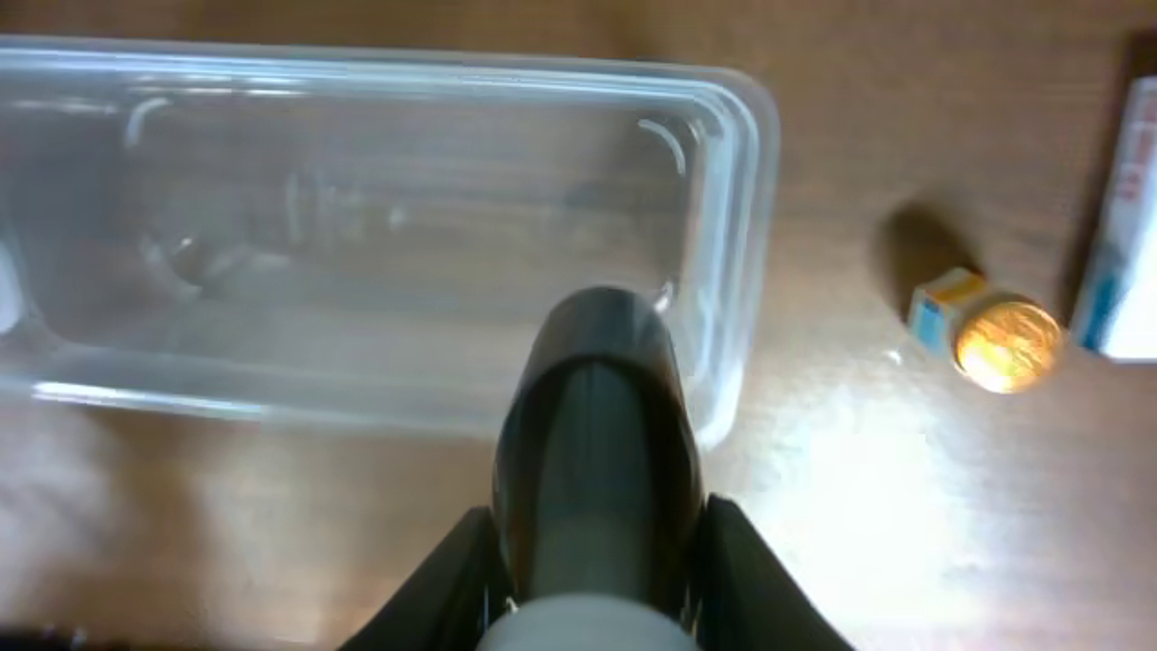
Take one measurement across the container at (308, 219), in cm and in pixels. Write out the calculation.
Physical span ≈ 20.1 cm
Opposite edges: (373, 422), (390, 52)
Apparent span = √((390 − 373)² + (422 − 52)²) = 370 px
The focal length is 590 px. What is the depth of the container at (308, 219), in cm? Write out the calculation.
Depth = focal length × physical span ÷ apparent span = 590 × 20.1 ÷ 370 = 32.1 cm
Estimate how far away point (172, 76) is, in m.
0.291
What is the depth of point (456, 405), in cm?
33.7
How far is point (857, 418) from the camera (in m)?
0.320
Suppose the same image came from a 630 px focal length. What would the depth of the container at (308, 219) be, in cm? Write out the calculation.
Depth = focal length × physical span ÷ apparent span = 630 × 20.1 ÷ 370 = 34.2 cm
